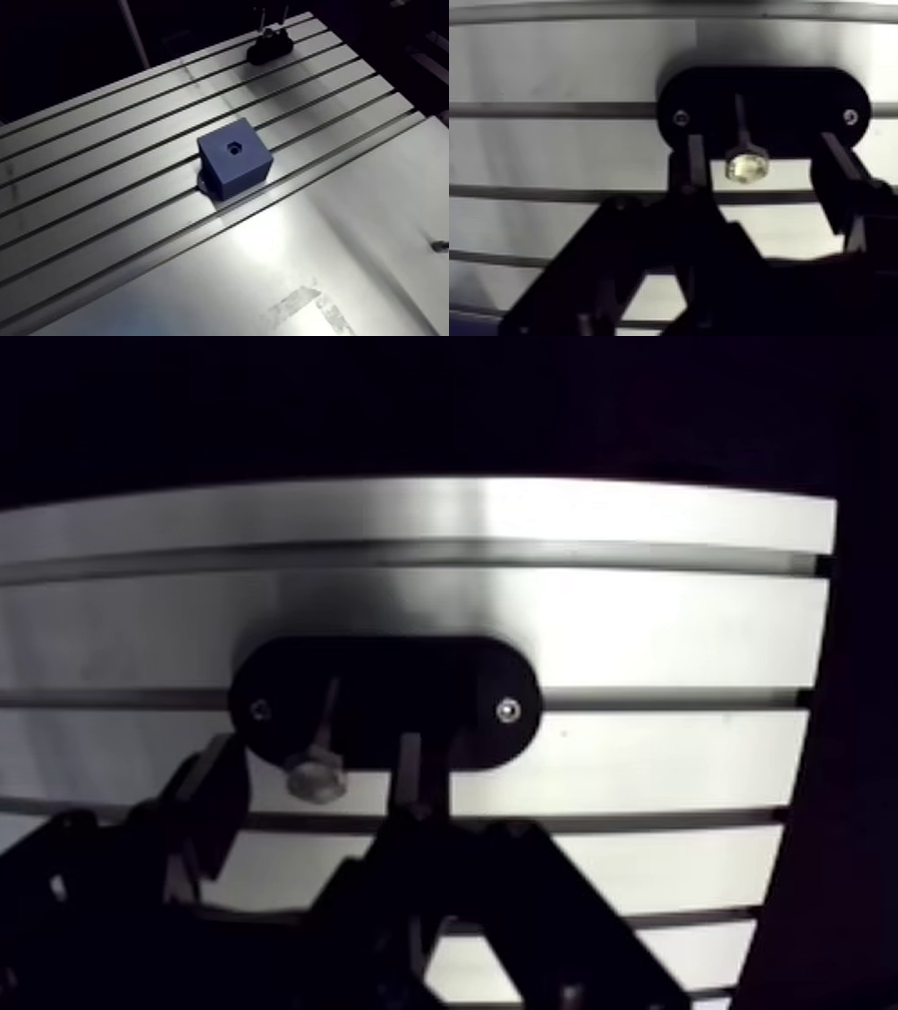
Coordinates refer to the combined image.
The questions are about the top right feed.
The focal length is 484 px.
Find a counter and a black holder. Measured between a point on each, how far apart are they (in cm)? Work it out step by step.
Counter: pixel (525, 53), depth ≈ 22.6 cm
Black holder: pixel (807, 94), depth ≈ 22.2 cm
Gap in the image plane ≈ 13.7 cm
Depth gap = 22.6 − 22.2 = 0.4 cm
Total distance = √(gap in the image plane² + depth gap²) = √(13.7² + 0.4²) = 13.7 cm
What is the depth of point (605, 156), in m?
0.245
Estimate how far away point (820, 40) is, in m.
0.221
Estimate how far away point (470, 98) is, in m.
0.235
